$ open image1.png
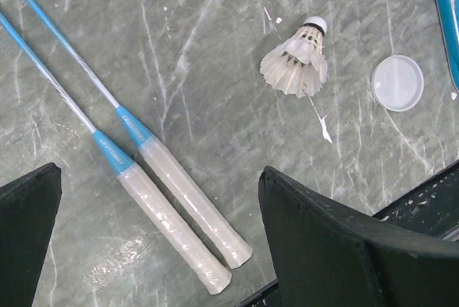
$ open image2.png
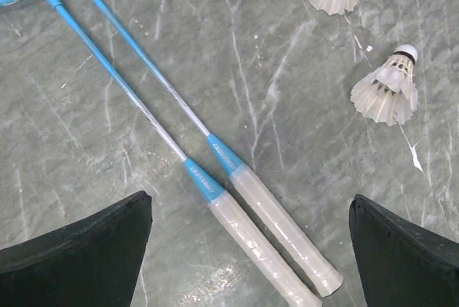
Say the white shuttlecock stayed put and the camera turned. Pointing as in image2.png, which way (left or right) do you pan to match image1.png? right
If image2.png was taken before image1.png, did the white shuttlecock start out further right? yes
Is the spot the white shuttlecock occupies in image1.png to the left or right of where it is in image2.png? left
